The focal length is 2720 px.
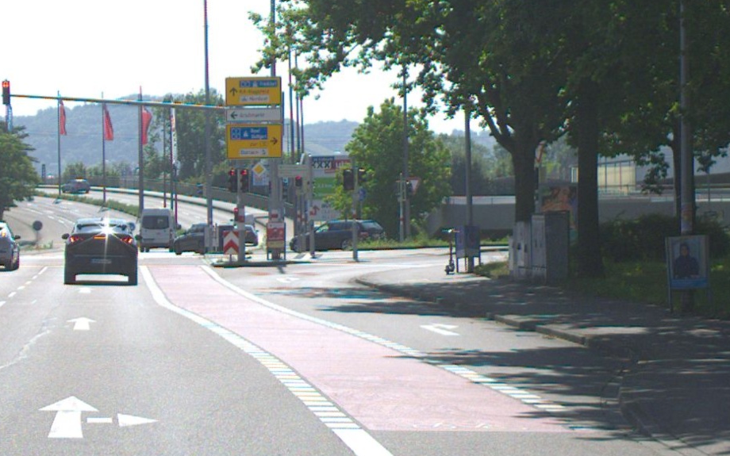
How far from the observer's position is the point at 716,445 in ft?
63.3

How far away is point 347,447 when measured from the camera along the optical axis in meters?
18.7

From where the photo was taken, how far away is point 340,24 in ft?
225

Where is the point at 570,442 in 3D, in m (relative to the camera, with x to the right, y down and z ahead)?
(1.46, 1.52, 19.49)

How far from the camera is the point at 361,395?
24953mm

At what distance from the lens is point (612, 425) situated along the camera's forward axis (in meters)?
21.8

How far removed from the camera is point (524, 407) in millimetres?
23604

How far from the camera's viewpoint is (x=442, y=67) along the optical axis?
6336cm

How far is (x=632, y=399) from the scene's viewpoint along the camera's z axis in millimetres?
25199

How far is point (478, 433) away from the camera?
20337 mm

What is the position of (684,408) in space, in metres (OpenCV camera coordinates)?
(2.60, 1.46, 22.33)

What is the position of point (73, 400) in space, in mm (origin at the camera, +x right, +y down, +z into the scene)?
(-2498, 1474, 23190)
